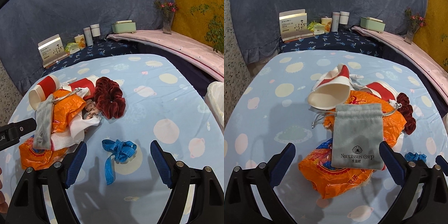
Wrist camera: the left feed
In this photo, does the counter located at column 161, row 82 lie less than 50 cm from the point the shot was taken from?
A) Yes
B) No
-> A
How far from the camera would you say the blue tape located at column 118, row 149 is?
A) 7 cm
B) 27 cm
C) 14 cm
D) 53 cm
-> C
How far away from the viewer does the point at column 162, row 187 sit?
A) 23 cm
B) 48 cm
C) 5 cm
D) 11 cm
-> D
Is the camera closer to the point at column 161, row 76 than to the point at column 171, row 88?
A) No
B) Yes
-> A
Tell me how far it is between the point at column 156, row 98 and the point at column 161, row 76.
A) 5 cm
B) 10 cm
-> B
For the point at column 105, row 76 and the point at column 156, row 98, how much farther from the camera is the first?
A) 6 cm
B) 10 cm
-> B
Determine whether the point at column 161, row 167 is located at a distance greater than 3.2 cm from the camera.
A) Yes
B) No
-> A
